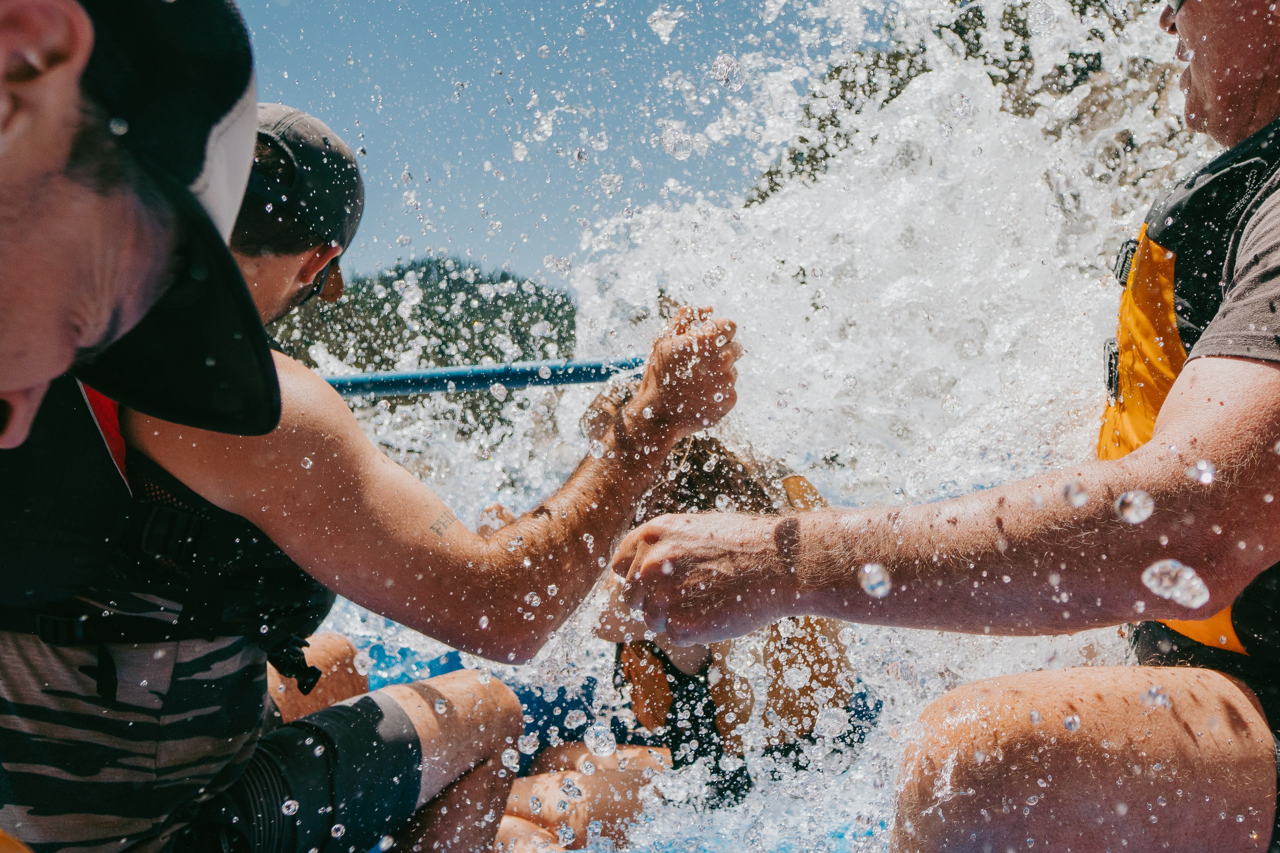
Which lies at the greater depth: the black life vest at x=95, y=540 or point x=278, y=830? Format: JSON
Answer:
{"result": "point x=278, y=830"}
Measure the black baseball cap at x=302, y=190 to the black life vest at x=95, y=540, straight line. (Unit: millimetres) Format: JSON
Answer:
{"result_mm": 404}
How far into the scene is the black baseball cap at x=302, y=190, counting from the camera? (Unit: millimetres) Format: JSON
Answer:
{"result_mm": 1024}
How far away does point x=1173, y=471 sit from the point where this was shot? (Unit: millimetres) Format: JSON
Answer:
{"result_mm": 699}
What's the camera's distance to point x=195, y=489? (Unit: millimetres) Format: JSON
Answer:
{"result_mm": 810}
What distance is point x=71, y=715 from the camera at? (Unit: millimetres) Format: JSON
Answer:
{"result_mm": 829}
